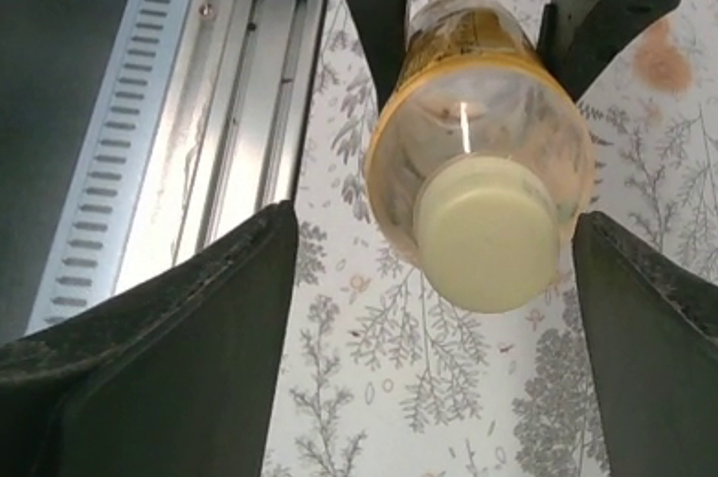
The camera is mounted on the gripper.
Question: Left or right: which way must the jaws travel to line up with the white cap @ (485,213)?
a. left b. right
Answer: b

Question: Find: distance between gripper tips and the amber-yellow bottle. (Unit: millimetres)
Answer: 25 millimetres

